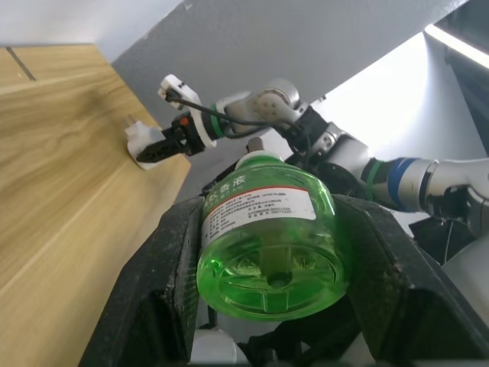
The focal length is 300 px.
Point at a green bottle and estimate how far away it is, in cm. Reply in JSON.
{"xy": [267, 238], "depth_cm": 6.8}
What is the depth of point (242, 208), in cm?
7.3
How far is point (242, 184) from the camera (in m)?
0.080
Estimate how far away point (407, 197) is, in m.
0.340
